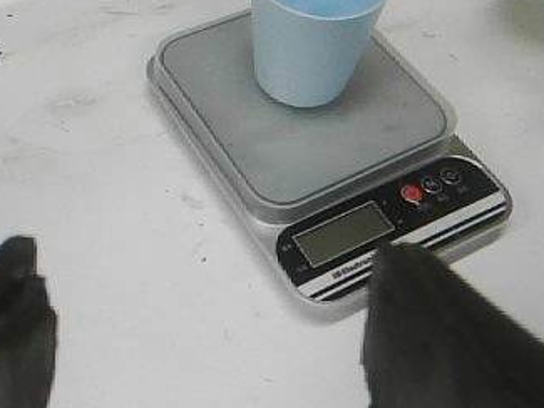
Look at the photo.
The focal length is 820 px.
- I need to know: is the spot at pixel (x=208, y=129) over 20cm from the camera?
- Yes.
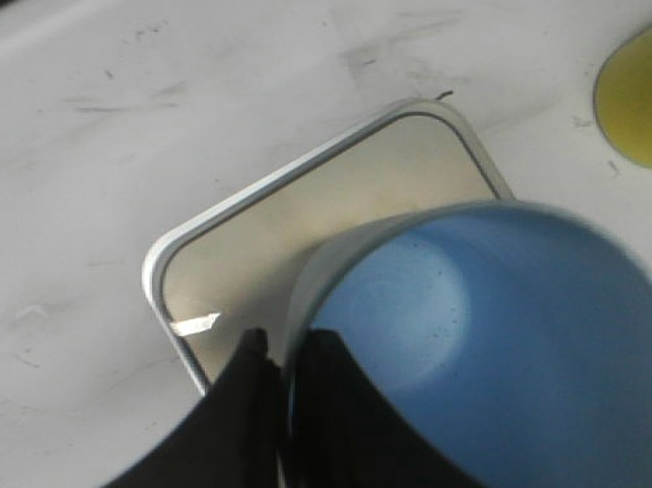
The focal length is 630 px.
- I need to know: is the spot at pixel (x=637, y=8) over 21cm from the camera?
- Yes.
